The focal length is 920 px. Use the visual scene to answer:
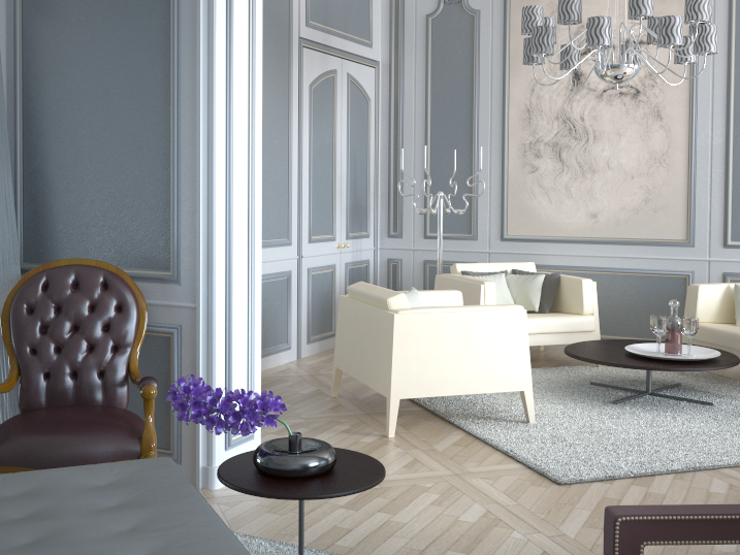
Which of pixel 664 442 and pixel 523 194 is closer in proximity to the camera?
pixel 664 442

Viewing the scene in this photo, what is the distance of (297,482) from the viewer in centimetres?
217

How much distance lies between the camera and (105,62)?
11.1ft

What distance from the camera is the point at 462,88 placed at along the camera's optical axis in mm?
6595

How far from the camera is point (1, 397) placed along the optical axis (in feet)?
11.2

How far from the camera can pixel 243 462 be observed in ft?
7.61

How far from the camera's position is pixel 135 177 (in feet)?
11.1

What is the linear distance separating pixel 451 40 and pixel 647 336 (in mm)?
2490

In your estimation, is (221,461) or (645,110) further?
(645,110)

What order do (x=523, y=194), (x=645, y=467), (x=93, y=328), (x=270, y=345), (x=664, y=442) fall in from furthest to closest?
(x=523, y=194) > (x=270, y=345) > (x=664, y=442) > (x=645, y=467) > (x=93, y=328)

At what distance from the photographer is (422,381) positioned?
412 centimetres

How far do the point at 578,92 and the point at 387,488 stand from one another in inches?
148

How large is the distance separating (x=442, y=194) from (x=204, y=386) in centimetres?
405

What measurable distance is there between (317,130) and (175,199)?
9.32ft

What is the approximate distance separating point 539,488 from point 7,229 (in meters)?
2.22

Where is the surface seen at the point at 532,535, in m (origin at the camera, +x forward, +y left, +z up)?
(2.95, -0.51, -0.81)

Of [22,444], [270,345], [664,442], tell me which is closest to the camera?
[22,444]

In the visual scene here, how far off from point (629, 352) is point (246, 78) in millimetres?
2669

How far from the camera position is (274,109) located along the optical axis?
217 inches

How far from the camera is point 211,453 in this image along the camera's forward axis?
10.9 ft

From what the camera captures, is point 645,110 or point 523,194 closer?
point 645,110

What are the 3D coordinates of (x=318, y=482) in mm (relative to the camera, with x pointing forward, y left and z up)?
(2174, 122, -479)

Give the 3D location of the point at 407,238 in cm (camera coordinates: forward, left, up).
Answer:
(688, -28, 29)
